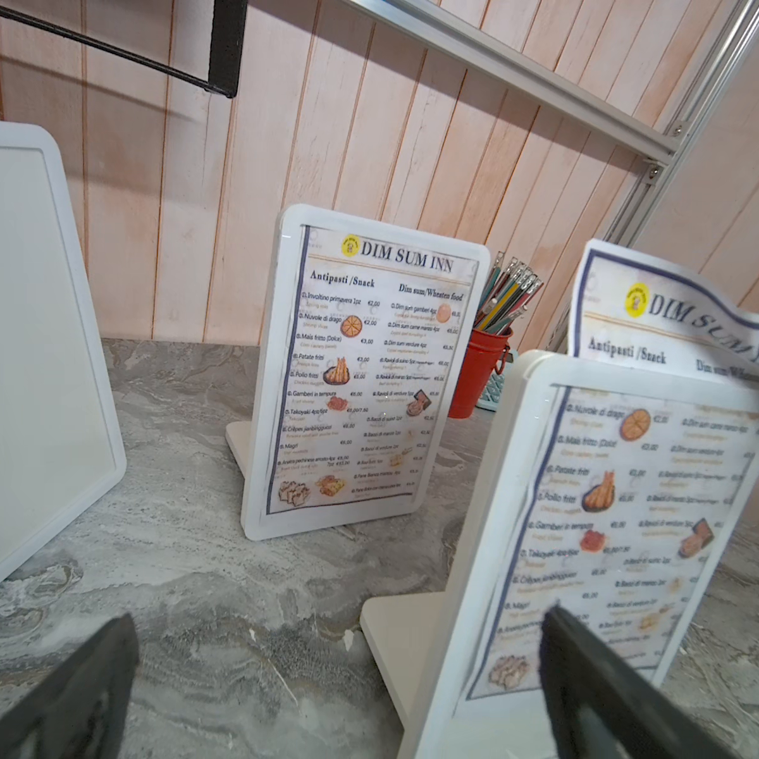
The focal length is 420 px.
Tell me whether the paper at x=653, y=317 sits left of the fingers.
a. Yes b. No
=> b.
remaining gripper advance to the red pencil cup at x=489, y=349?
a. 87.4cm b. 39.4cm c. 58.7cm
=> b.
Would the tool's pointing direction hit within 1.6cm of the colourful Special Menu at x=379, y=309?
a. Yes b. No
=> b.
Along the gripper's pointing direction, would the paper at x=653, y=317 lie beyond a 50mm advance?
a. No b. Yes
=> b.
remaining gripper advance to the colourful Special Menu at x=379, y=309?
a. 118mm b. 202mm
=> b.
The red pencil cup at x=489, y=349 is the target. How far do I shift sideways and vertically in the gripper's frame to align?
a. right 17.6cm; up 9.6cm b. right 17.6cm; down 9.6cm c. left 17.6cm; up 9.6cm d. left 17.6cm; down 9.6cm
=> b.
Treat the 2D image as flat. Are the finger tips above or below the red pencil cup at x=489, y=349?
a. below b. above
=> a.
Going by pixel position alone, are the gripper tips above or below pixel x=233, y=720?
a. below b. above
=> b.
